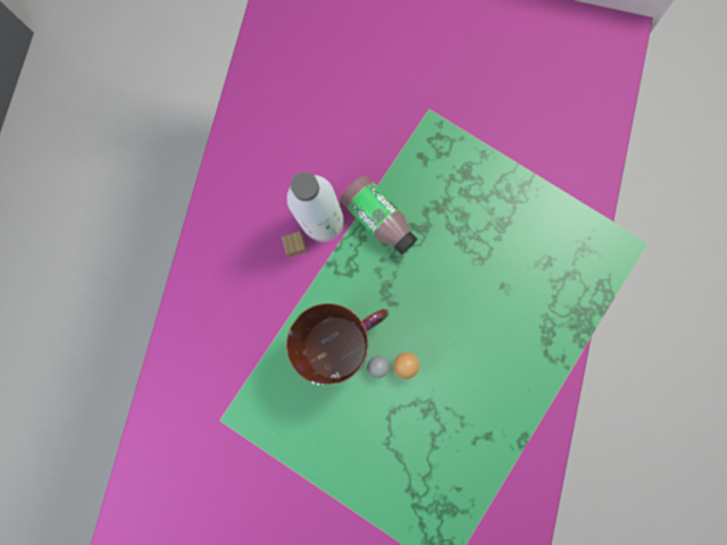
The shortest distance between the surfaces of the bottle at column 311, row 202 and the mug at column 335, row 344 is 4 in.
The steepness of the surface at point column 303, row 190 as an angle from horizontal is 0°.
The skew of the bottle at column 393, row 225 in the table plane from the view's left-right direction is 47°.
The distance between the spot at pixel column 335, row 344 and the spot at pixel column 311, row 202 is 8 in.
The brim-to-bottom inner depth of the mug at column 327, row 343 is 4 in.
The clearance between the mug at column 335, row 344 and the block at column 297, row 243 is 3 in.
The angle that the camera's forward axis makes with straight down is 9°.
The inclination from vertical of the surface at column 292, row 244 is 89°.
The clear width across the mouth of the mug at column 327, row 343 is 4 in.
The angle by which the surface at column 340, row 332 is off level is 0°.
